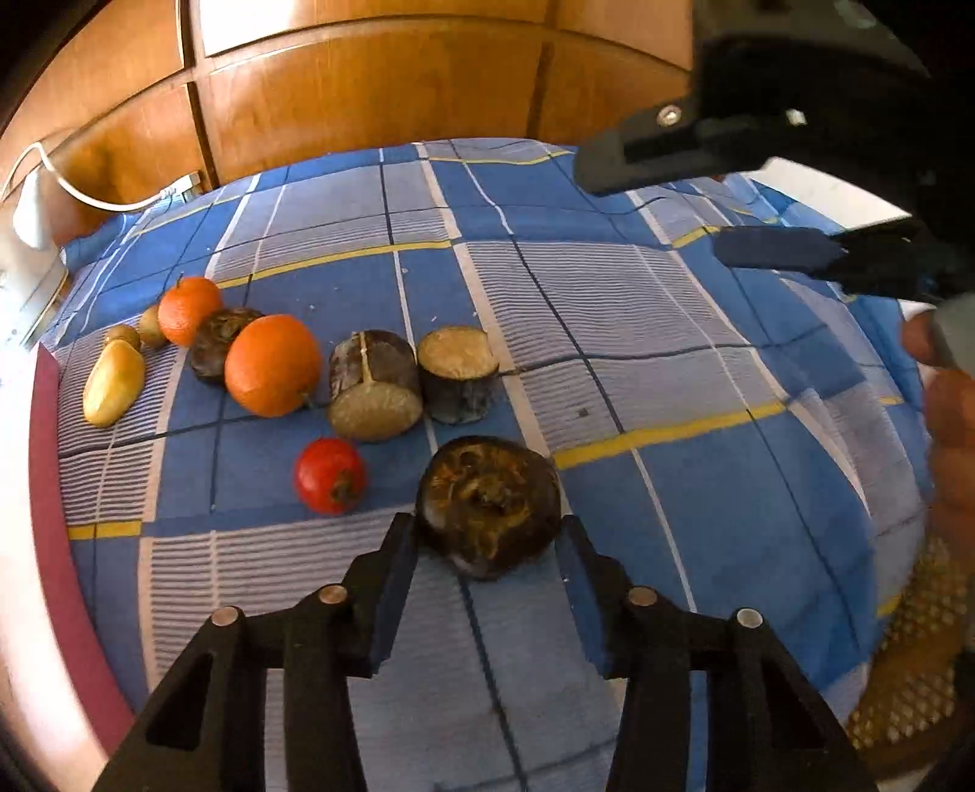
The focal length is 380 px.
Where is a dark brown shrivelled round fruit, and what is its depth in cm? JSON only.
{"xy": [489, 504], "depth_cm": 10.8}
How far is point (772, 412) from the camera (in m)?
0.173
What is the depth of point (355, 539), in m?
0.121
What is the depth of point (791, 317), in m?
0.208
